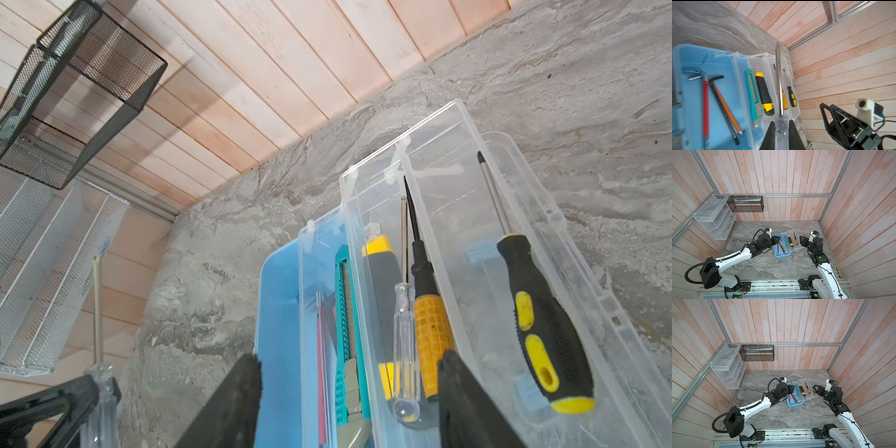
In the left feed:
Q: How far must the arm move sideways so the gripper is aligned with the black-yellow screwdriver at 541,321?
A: Right by 10.0 cm
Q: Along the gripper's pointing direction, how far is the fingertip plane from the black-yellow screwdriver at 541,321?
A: 5.6 cm
